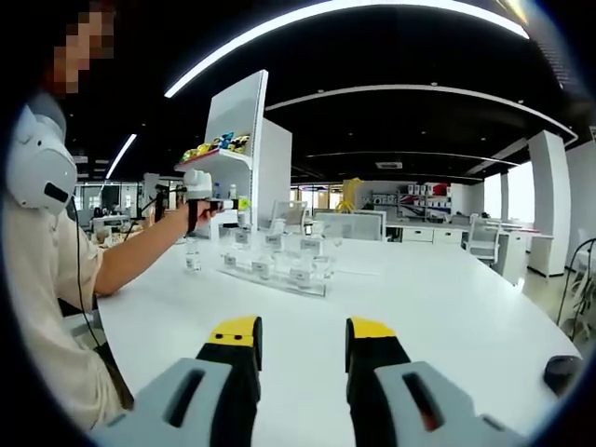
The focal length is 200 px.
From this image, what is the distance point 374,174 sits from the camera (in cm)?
525.2

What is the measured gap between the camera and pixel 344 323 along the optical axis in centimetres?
30.0

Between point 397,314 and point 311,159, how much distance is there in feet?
18.110

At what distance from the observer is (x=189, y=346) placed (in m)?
0.200

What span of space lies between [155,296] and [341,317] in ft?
1.307

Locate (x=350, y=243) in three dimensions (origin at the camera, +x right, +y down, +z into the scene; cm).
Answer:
(25.1, 10.7, 106.5)

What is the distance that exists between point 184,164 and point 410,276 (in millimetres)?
1598

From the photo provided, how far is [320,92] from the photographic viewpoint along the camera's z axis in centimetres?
234.4

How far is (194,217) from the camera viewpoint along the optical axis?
42.6 cm

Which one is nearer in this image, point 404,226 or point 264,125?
point 404,226

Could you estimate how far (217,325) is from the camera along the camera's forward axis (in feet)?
0.887

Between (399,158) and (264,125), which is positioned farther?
(399,158)

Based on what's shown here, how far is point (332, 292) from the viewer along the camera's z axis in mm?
429

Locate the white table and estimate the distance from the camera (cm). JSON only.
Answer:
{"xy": [428, 317], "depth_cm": 28.2}

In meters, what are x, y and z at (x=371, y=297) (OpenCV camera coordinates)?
(0.145, 0.162, 0.395)

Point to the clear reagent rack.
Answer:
(272, 268)

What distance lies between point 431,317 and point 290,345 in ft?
0.854

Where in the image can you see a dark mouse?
(562, 372)

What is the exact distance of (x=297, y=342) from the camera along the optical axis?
249 mm

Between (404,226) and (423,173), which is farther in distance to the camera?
(423,173)
